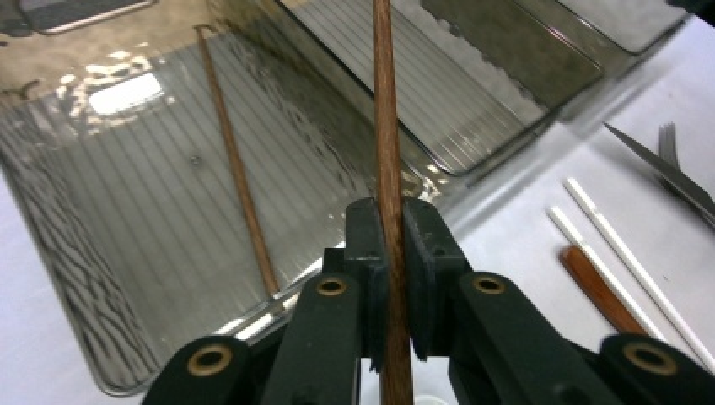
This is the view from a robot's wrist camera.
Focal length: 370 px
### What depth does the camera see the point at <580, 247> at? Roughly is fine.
0.26 meters

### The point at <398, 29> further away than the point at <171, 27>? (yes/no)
yes

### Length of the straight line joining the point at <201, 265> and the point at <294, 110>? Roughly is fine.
0.13 meters

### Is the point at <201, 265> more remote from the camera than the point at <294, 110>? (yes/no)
no

